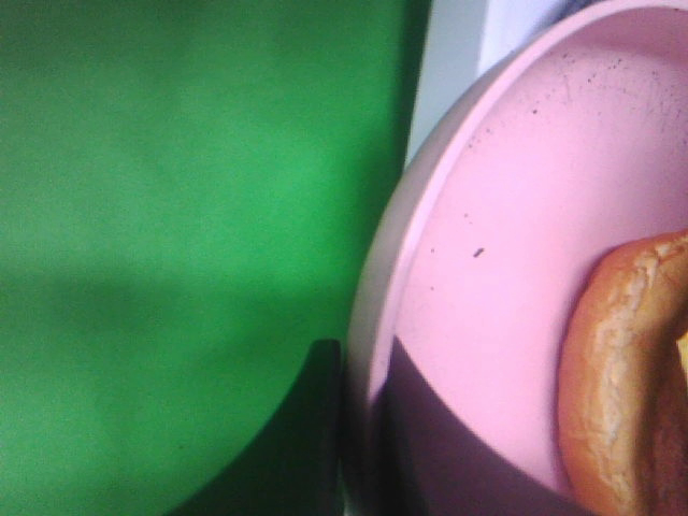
[request] What depth would a depth sensor at the camera report for the surface at [116, 61]?
[reply] Approx. 14.8 cm
[request] distance from camera to the surface at [196, 479]?
[reply] Approx. 17.4 cm
[request] Which of the surface at [636, 224] and the surface at [287, 454] is at the greater distance from the camera?
[reply] The surface at [636, 224]
[request] What's the camera depth reading for the surface at [209, 112]?
[reply] Approx. 16.3 cm
[request] What's the range from the camera to the surface at [678, 441]?
[reply] Approx. 13.9 cm
[request] Camera distance of the surface at [127, 214]?
[reply] Approx. 15.4 cm
[request] Can you estimate how far the surface at [116, 61] is from the surface at [678, 441]?
[reply] Approx. 17.9 cm
